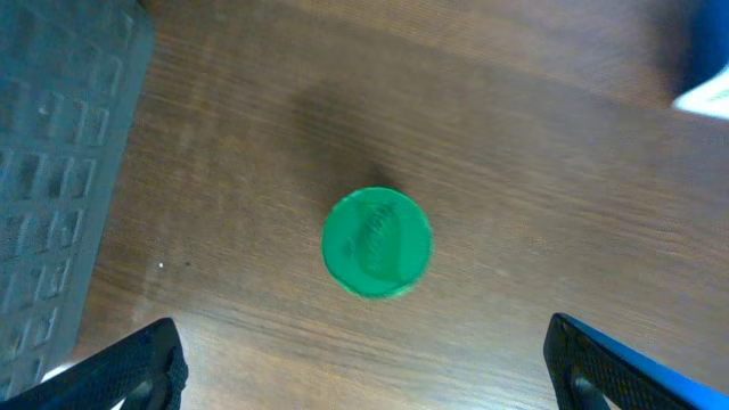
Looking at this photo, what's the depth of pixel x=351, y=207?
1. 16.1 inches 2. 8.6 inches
2
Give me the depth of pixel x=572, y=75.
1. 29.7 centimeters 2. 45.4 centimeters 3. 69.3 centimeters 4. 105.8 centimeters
1
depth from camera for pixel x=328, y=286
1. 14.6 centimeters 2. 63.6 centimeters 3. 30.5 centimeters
3
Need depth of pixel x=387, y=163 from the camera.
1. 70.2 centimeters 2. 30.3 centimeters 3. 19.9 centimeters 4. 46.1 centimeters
2
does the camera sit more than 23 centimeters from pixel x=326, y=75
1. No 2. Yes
2
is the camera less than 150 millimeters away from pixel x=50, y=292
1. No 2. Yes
1
